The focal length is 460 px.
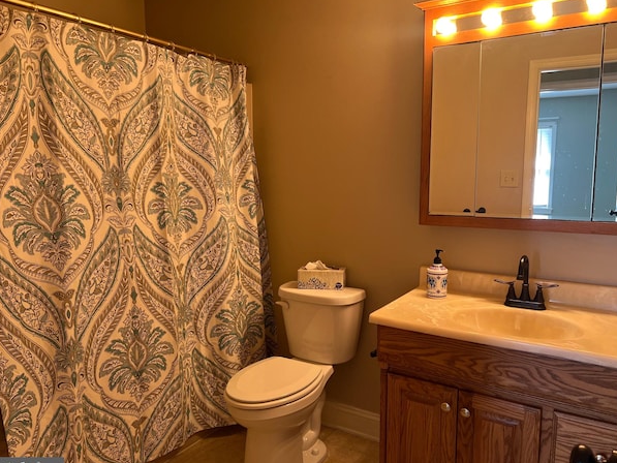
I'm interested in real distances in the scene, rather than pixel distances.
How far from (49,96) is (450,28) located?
160cm

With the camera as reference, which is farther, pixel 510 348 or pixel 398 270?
pixel 398 270

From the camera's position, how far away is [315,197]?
95.3 inches

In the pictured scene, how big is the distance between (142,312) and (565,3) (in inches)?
82.0

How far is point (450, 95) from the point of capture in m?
1.96

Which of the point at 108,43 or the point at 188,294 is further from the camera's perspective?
the point at 188,294

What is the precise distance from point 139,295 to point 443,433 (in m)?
1.34

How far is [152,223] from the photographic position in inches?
79.6

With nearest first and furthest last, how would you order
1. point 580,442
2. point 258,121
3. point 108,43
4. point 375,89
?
point 580,442 < point 108,43 < point 375,89 < point 258,121

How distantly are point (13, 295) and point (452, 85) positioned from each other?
188 centimetres

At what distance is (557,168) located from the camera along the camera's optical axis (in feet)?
5.75

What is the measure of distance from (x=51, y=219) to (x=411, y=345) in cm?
140

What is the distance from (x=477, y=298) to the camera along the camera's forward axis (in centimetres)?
190

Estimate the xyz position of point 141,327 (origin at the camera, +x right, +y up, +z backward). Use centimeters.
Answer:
(-72, -41, -199)

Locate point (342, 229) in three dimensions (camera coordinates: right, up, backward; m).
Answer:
(0.18, 0.01, -2.35)

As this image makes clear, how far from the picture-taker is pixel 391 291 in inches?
87.7

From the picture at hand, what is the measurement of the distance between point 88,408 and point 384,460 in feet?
3.89

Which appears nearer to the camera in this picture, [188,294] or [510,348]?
[510,348]

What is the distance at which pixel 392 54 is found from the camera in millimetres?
2112

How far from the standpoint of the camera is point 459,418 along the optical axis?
1545 millimetres

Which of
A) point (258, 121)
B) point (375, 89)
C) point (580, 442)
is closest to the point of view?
point (580, 442)

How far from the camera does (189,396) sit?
88.4 inches

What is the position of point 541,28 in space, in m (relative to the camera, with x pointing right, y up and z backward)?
(0.89, 0.78, -1.75)
